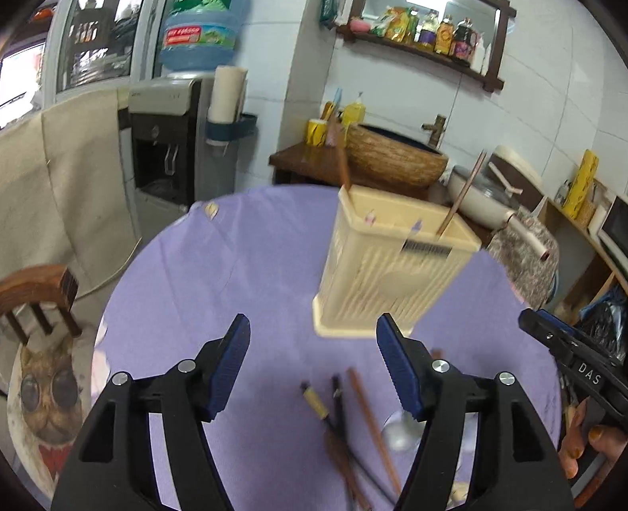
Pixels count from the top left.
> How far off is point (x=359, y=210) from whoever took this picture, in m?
0.249 m, roughly.
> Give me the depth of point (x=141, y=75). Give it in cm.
Depth: 54.5 cm.
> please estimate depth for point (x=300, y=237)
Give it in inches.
It's about 16.4 in away.
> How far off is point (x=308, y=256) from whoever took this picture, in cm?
It's roughly 38.6 cm from the lens.
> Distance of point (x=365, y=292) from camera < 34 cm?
Yep
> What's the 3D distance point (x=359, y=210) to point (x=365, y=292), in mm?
That's roughly 84 mm.
